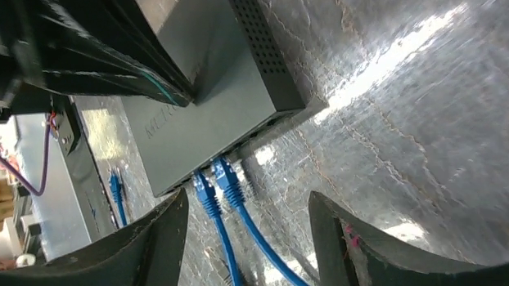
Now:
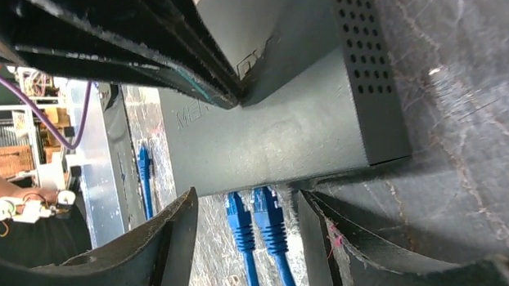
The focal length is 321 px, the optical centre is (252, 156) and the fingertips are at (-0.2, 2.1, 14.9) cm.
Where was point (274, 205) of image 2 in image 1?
[230, 171]
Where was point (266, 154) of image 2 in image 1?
[217, 128]
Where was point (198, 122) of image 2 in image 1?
[164, 126]
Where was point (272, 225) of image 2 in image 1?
[230, 184]
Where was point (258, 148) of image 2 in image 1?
[211, 127]
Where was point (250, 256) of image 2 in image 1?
[219, 219]
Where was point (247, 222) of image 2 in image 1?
[212, 194]
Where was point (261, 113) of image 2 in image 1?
[208, 103]
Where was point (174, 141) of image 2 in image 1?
[146, 148]
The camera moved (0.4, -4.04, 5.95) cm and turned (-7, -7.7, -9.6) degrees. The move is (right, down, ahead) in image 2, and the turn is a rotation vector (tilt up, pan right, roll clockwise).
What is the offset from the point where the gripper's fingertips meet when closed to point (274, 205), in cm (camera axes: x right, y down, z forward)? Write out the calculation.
In image 1: (230, 171)
Lens distortion: small
With the camera's turn undone = (230, 171) rotated by (7, 7.7, 9.6) degrees = (274, 132)
Shift in y = 132 - 205 = -73 px
Pixels from centre = 132 - 156 = -24 px
Depth = (focal length * move down - pixels from centre * move ahead) / shift = (321 * (-4.04) - (-24) * 5.95) / (-73) = (-1296.84 - (-142.8)) / (-73) = -1154.04 / (-73) = 15.8 cm
Right of the camera = (x - centre x) * depth / focal length = (274 - 252) * 15.8 / 321 = 1.1 cm
Down from the camera = (y - centre y) * depth / focal length = (205 - 156) * 15.8 / 321 = 2.4 cm
From the fingertips = (right, down, depth) - fingertips = (1.1, 2.4, 15.8) - (-0.2, 2.1, 14.9) = (1.3, 0.3, 0.9) cm
Between the fingers? maybe
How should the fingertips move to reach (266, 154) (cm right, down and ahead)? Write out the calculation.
In image 1: (217, 128)
Lens distortion: small
With the camera's turn undone = (217, 128) rotated by (7, 7.7, 9.6) degrees = (268, 86)
Shift in y = 86 - 154 = -68 px
Pixels from centre = 86 - 156 = -70 px
Depth = (focal length * move down - pixels from centre * move ahead) / shift = (321 * (-4.04) - (-70) * 5.95) / (-68) = (-1296.84 - (-416.5)) / (-68) = -880.34 / (-68) = 12.9 cm
Right of the camera = (x - centre x) * depth / focal length = (266 - 252) * 12.9 / 321 = 0.6 cm
Down from the camera = (y - centre y) * depth / focal length = (154 - 156) * 12.9 / 321 = -0.1 cm
From the fingertips = (right, down, depth) - fingertips = (0.6, -0.1, 12.9) - (-0.2, 2.1, 14.9) = (0.8, -2.2, -2.0) cm
Between the fingers? no
